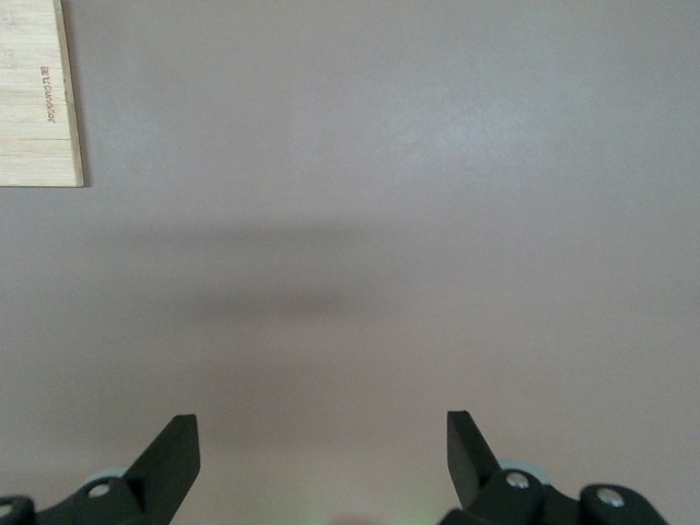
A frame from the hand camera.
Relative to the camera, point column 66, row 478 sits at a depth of 705 millimeters.
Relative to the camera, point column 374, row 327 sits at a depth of 611 millimeters.
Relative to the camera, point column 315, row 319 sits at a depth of 614 millimeters.
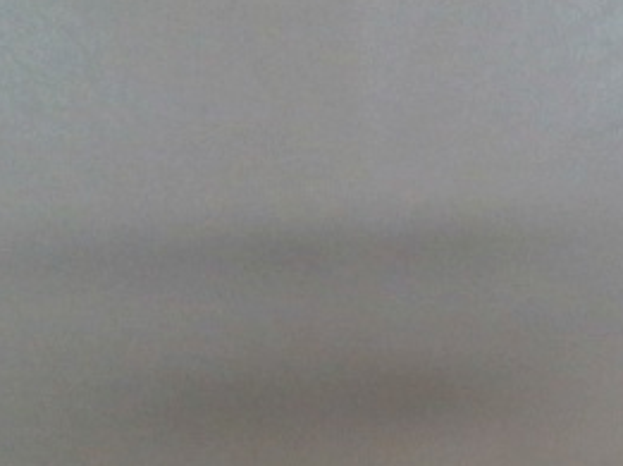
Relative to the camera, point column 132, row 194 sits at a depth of 639 millimeters.
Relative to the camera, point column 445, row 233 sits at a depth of 587 millimeters.
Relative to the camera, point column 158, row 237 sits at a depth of 639 millimeters.
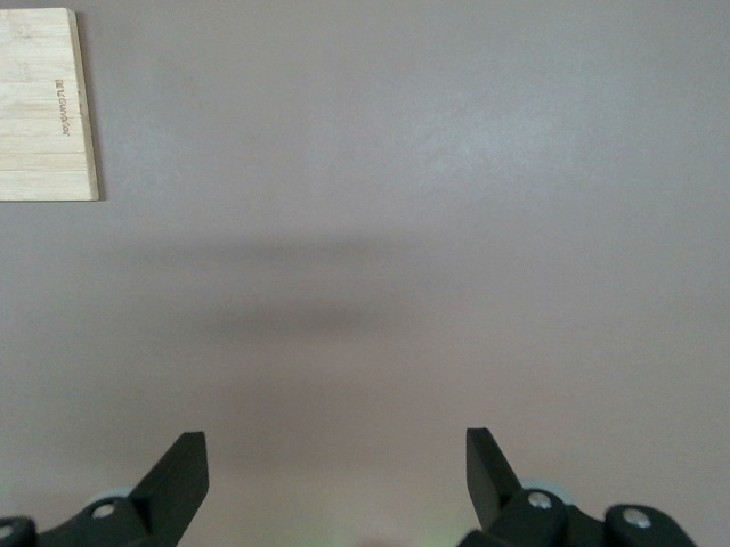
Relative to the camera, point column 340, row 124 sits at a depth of 558 millimeters.
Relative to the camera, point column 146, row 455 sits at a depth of 688 millimeters.
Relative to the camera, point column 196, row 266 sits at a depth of 615 millimeters.
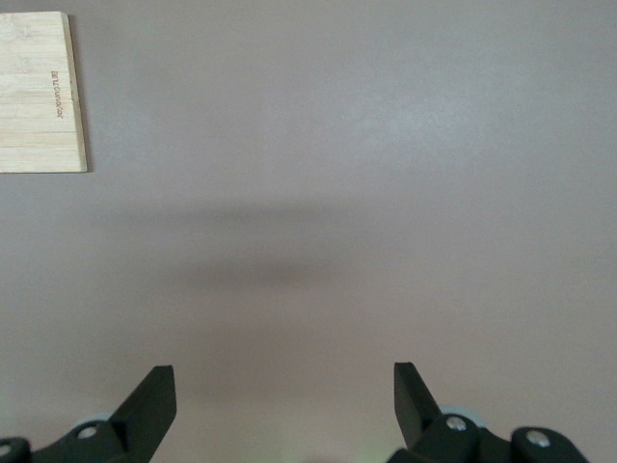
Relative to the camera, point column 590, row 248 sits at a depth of 563 millimeters.
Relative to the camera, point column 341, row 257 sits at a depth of 603 millimeters.
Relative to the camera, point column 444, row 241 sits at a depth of 582 millimeters.
